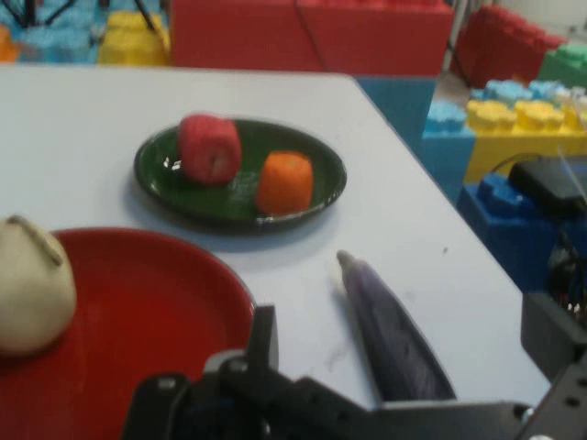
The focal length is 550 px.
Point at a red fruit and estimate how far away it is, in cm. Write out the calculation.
Position in the image: (208, 142)
Edges: (209, 115), (209, 184)
Size in pixels = 184 - 115 = 69 px
Physical size ~ 7.3 cm
Depth = focal length * physical size / size in pixels = 550 * 7.3 / 69 = 58.2 cm
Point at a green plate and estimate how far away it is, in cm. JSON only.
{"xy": [227, 205], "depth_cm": 57.8}
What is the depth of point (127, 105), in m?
0.76
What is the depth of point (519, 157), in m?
1.49
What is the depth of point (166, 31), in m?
1.31
